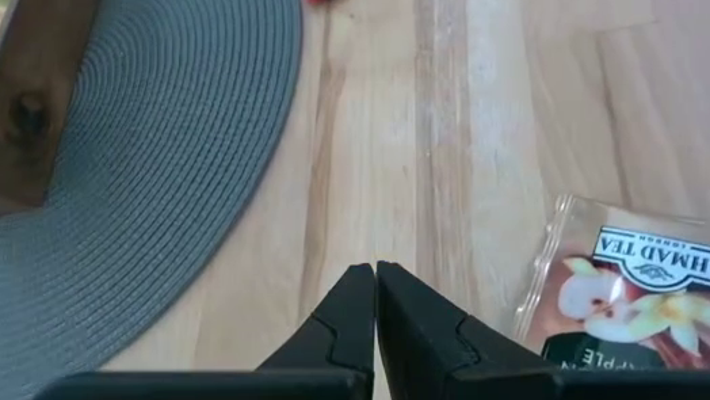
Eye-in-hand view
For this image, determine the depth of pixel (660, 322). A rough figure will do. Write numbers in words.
thirteen centimetres

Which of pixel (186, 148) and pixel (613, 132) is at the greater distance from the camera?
pixel (186, 148)

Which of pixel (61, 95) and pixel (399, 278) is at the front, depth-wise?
pixel (399, 278)

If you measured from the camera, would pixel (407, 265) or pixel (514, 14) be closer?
pixel (407, 265)

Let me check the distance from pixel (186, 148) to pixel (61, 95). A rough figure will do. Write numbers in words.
twelve centimetres

